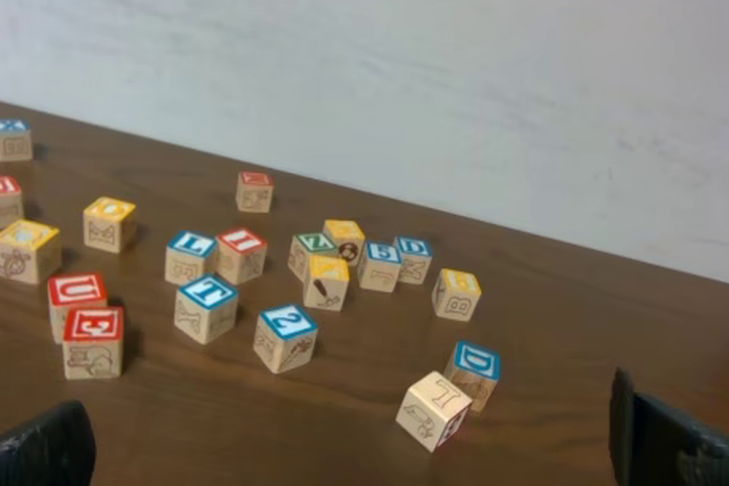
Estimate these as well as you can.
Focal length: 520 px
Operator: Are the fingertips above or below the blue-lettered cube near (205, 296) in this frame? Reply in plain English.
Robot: In the frame, the fingertips are below the blue-lettered cube near (205, 296).
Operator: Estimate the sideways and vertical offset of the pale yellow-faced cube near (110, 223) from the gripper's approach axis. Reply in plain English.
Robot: Move 18.3 cm left and 6.6 cm down.
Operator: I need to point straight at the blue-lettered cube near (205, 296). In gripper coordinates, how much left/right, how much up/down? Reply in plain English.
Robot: Shift 9.4 cm left and 9.1 cm down.
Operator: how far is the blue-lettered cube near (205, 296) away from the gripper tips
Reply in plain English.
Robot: approx 26.0 cm
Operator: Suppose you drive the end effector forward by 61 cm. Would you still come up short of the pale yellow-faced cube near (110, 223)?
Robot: no
